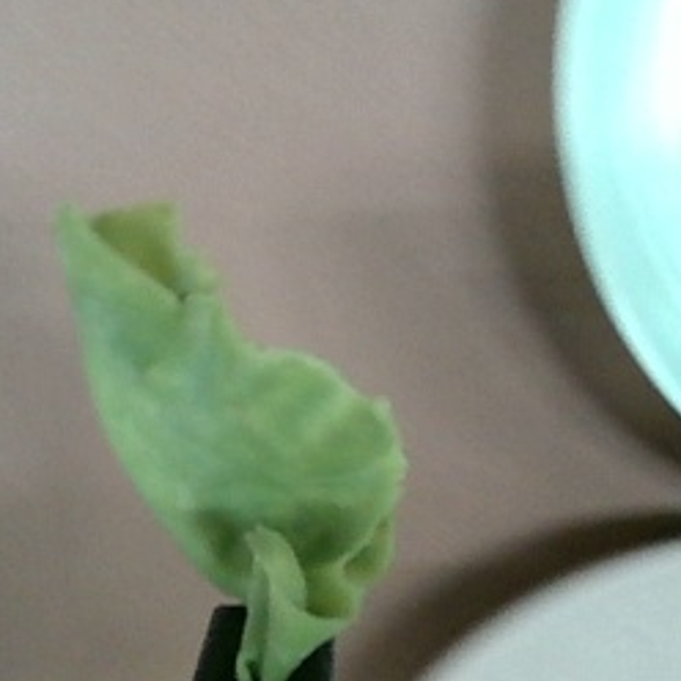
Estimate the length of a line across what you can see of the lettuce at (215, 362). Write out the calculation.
Physical size ≈ 6.6 cm
Edge pixels: (131, 207), (354, 614)
Size in pixels = √((354 - 131)² + (614 - 207)²) = 464 px
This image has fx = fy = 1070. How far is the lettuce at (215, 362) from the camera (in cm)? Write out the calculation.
Depth = focal length · physical size / size in pixels = 1070 · 6.6 / 464 = 15.2 cm
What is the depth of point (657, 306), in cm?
22.0
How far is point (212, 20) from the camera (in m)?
0.222
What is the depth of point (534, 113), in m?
0.230
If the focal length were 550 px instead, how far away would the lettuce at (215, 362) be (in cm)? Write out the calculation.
Depth = focal length · physical size / size in pixels = 550 · 6.6 / 464 = 7.8 cm
